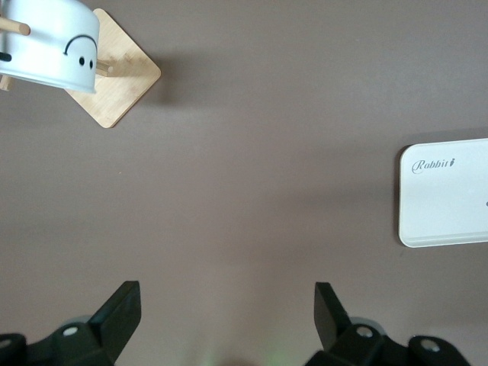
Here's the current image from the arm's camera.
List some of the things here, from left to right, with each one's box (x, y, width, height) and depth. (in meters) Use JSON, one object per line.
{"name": "white mug", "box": [0, 0, 100, 93], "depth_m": 0.295}
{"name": "white rectangular box", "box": [399, 139, 89, 108], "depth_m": 0.606}

